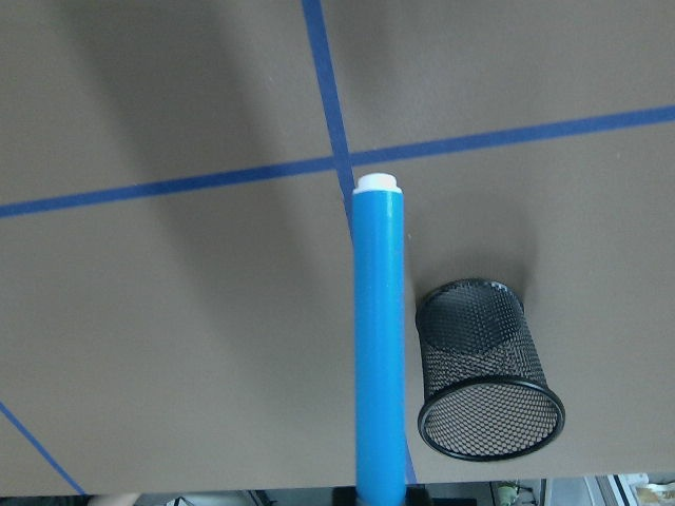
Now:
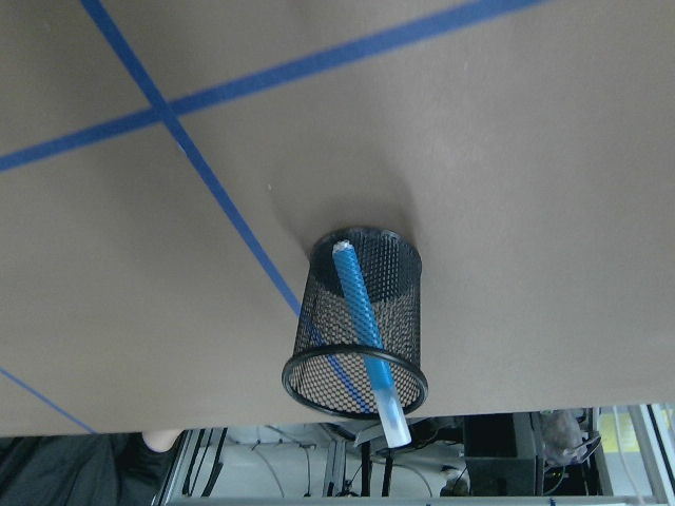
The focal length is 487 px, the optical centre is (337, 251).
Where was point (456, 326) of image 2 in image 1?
hidden
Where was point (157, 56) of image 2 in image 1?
[360, 113]
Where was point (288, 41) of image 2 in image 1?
[481, 117]
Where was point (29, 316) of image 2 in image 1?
[84, 352]
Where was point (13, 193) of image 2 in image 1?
[145, 220]
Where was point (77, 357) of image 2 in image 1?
[114, 403]
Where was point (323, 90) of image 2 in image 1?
[494, 160]
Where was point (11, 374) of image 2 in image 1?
[21, 420]
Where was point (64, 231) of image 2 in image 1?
[179, 263]
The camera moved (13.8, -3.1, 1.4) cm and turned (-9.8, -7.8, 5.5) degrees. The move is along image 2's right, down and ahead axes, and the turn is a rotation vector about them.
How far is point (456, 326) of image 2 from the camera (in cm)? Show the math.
Same point in image 1: hidden, so can't triangulate
Depth ~ 41.1 cm
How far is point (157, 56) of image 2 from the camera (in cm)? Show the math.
Same point in image 1: (360, 113)
Lens distortion: small
Corrected for the turn = (360, 113) rotated by (9.8, 7.8, -5.5) degrees = (412, 10)
Shift in x = 412 - 157 = 255 px
Pixels from centre = 412 - 337 = 75 px
Depth = (focal length * move right - pixels from centre * move ahead) / shift = (487 * 13.8 - 75 * 1.4) / 255 = (6720.6 - 105) / 255 = 6615.6 / 255 = 25.9 cm
